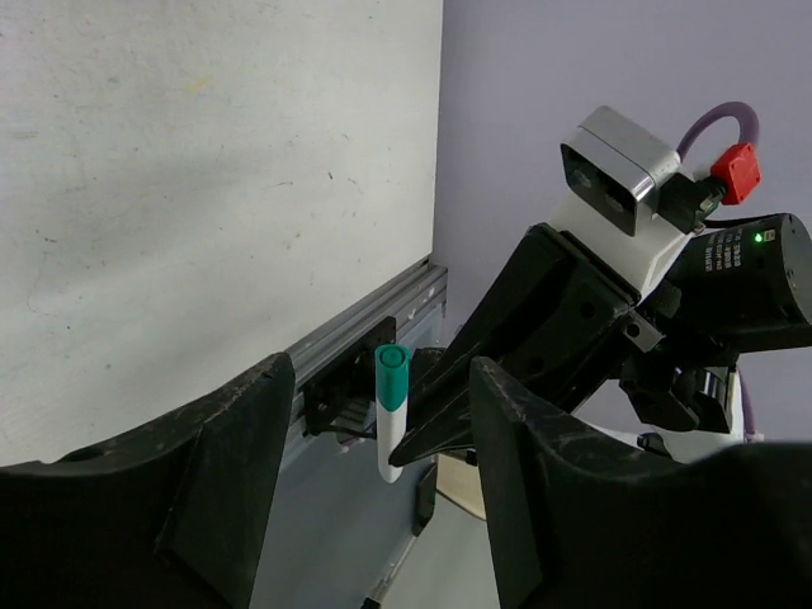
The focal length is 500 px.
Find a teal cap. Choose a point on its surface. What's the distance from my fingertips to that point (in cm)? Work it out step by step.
Where the fingertips would meet: pixel (378, 365), depth ≈ 14.9 cm
Teal cap: pixel (390, 355), depth ≈ 17.7 cm
Ahead = object depth - fingertip depth = 17.7 - 14.9 = 2.8 cm
Right of the fingertips ≈ 0.3 cm
Down from the fingertips ≈ 0.0 cm
Straight-line distance = √(ahead² + right² + down²) = √(2.8² + 0.3² + 0.0²) = 2.8 cm
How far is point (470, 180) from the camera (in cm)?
75.4
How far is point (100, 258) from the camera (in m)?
0.29
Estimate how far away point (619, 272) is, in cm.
21.9
